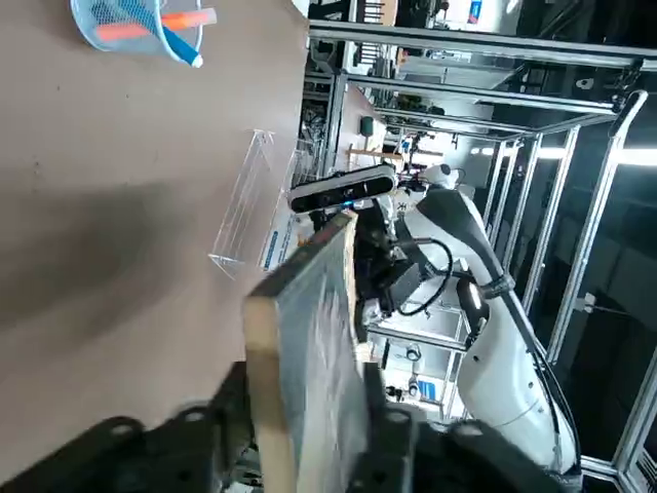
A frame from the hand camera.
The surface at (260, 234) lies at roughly 106.9 centimeters from the camera.
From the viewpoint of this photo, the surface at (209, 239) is 78.9 centimeters away.
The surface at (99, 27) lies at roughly 42.3 centimeters from the camera.
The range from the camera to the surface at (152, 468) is 8.1 centimeters.
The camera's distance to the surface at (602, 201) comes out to 168.6 centimeters.
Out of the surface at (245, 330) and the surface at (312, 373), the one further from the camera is the surface at (312, 373).
